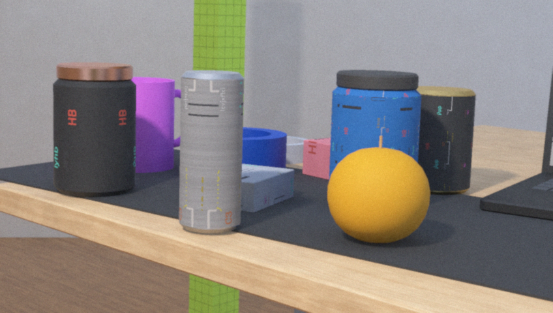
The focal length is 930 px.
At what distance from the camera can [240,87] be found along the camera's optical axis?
0.77m

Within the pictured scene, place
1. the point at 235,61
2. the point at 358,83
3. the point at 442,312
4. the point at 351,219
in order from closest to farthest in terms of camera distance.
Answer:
the point at 442,312
the point at 351,219
the point at 358,83
the point at 235,61

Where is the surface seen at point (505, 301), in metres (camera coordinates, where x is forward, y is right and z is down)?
(0.624, 0.154, 0.098)

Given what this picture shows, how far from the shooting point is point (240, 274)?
71.9 centimetres

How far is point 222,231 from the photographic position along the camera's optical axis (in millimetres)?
783

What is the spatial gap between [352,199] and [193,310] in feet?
7.22

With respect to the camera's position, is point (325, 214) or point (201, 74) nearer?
point (201, 74)

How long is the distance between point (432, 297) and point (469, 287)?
3.9cm

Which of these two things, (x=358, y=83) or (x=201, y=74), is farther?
(x=358, y=83)

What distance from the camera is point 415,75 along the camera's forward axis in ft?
2.87

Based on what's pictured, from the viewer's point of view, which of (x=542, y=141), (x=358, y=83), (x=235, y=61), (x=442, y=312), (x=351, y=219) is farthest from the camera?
(x=235, y=61)

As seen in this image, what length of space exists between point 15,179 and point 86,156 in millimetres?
134

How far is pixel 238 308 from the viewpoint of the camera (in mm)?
2880

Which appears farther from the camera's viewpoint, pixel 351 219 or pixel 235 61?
pixel 235 61

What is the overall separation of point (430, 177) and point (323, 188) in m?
0.11

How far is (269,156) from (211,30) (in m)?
1.72

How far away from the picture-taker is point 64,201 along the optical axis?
90.2 centimetres

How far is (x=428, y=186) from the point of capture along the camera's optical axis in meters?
0.75

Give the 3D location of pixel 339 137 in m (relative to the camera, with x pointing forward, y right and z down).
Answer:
(0.880, 0.060, -0.018)

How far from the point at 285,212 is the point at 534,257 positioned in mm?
240

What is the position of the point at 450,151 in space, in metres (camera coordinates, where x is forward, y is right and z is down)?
(0.969, 0.182, -0.005)

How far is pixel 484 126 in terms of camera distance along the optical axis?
163.4cm

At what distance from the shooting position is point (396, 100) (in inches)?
33.76
